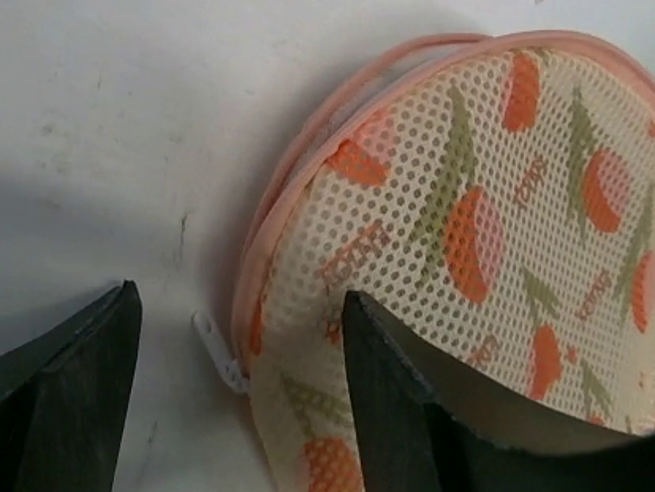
Prompt: Please tell me the depth of the bag at (503,208) as seen from the camera. Answer in cm.
Response: Roughly 18.0cm from the viewpoint.

Prompt: From the camera, how far is point (49,290), in cm?
Response: It's about 13.7cm away.

Prompt: Would you say point (372,277) lies more than 7cm from where the camera is? True or false?
Response: True.

